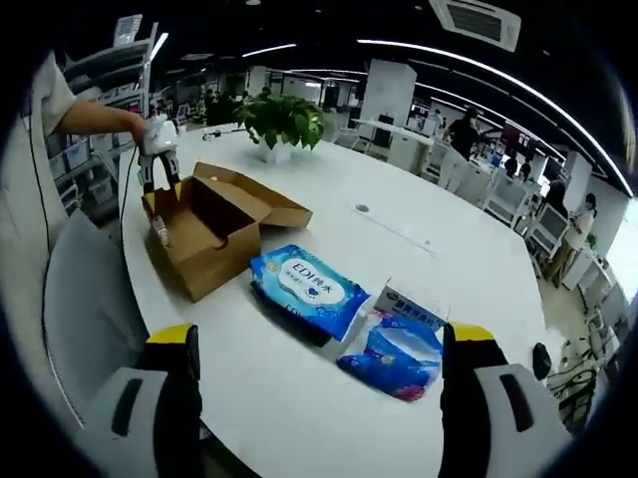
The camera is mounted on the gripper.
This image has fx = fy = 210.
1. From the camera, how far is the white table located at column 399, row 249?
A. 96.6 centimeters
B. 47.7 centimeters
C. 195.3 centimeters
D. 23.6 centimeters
B.
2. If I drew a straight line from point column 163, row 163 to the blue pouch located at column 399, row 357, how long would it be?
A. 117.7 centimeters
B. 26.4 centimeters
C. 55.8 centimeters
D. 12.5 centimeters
C.
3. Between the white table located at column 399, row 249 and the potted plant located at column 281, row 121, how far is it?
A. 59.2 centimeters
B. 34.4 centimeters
A.
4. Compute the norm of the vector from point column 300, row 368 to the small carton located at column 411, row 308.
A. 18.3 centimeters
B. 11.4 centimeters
A.
